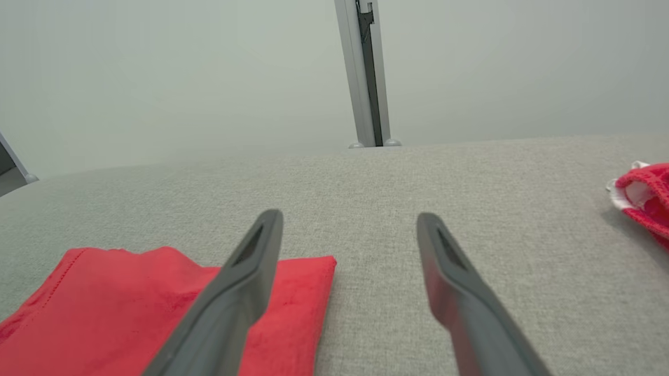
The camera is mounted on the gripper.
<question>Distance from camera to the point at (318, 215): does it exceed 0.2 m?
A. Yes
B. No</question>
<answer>A. Yes</answer>
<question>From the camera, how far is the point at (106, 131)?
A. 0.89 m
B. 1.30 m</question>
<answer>A. 0.89 m</answer>
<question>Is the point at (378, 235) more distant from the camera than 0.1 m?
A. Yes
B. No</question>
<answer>A. Yes</answer>
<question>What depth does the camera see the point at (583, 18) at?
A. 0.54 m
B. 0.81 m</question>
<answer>A. 0.54 m</answer>
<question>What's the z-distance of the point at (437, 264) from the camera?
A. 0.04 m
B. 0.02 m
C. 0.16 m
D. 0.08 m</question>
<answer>D. 0.08 m</answer>
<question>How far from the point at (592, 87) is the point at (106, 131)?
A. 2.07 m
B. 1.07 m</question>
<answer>B. 1.07 m</answer>
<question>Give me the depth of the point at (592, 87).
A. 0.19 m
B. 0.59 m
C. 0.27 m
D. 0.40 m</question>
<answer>B. 0.59 m</answer>
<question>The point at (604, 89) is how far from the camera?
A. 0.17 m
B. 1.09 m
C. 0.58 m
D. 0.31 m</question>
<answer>C. 0.58 m</answer>
